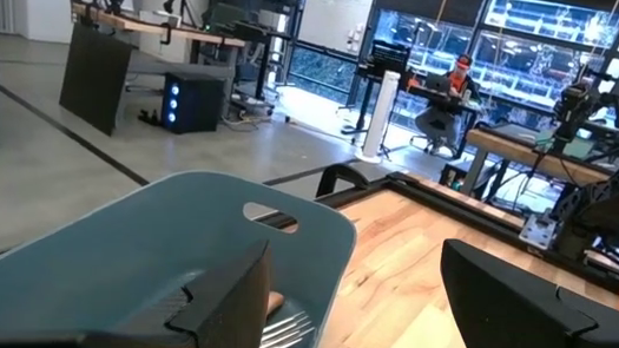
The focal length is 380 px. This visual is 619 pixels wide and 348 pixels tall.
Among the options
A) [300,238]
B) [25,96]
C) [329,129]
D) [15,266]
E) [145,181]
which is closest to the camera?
[15,266]

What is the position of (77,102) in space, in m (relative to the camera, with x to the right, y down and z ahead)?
(-1.646, -0.508, 2.766)

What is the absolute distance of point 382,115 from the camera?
3708 mm

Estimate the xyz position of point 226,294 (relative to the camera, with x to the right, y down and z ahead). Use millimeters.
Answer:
(-15, 22, 70)

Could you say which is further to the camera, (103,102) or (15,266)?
(103,102)

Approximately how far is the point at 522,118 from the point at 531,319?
14.469 feet

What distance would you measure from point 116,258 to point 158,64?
296.4 centimetres

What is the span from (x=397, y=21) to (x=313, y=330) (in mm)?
4481

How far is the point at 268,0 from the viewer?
3.642 m

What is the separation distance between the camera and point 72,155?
2201mm

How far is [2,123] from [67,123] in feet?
1.107

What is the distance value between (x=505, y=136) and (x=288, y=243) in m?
1.773

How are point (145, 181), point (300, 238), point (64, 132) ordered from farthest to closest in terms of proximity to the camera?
point (64, 132)
point (145, 181)
point (300, 238)

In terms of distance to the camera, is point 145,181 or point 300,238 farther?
point 145,181

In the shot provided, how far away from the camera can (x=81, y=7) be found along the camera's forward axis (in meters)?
2.703

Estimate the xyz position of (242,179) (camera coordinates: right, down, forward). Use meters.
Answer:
(-0.067, 0.006, 0.387)

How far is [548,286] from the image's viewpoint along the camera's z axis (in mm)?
74

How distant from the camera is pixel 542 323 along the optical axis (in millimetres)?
63

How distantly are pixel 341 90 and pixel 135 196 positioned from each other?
14.818 ft

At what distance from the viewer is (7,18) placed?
4145 mm

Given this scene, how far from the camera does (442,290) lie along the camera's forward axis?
506mm

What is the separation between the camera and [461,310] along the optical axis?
0.091 m

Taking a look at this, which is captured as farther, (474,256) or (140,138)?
(140,138)
